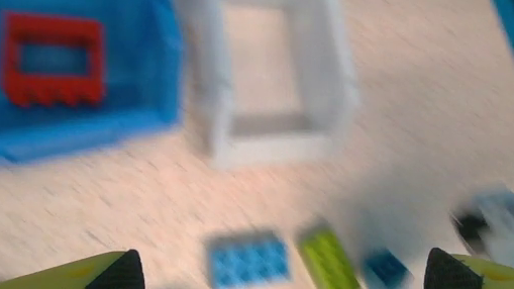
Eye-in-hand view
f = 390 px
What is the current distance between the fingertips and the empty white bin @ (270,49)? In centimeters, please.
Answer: 32.4 centimeters
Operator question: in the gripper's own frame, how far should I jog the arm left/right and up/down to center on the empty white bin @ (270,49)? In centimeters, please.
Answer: Left by 1.7 centimeters; down by 3.6 centimeters
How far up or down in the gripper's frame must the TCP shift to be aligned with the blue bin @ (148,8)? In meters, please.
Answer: Up by 0.027 meters
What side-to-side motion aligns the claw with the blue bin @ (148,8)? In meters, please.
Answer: Left by 0.090 meters
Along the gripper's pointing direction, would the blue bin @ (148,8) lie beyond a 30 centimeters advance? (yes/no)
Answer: No
